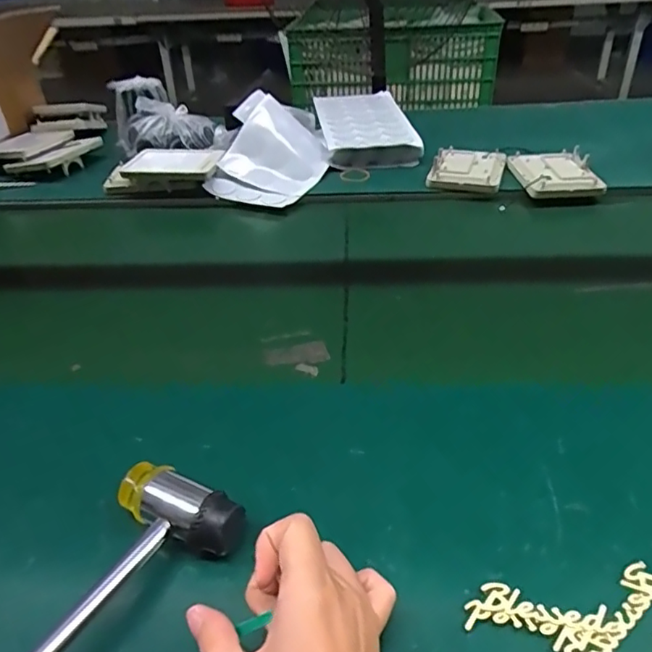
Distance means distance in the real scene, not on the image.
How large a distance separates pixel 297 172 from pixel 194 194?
16.1 cm

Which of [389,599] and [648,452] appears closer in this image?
[389,599]

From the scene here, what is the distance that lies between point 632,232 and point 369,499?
59.8 cm

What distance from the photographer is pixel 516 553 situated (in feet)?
1.073

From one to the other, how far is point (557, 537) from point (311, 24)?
1.676 metres

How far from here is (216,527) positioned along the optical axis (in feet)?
1.059

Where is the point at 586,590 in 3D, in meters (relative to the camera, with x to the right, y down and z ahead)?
(0.145, 0.147, 0.308)

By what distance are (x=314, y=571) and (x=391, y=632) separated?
0.279ft

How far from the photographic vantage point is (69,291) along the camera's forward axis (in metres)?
0.636

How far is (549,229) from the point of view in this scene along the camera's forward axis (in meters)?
0.771

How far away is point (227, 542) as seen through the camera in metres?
0.328

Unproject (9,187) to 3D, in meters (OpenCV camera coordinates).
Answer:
(-0.494, -0.215, 0.863)

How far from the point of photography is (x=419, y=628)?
29.7 centimetres

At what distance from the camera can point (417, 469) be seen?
1.258 feet

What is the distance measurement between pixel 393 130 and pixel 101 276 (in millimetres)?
532

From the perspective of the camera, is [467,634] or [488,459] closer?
[467,634]

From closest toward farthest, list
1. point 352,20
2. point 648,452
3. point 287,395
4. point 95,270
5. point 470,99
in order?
1. point 648,452
2. point 287,395
3. point 95,270
4. point 352,20
5. point 470,99

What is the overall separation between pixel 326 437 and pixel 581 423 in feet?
0.622

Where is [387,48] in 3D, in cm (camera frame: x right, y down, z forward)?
(16.7, -75.6, 151.2)

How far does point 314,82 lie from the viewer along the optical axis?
1.827 metres

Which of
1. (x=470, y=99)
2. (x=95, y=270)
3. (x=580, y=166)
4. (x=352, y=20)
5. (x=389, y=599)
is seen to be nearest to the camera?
(x=389, y=599)

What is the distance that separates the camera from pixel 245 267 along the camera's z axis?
2.099ft

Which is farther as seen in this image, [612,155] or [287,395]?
[612,155]
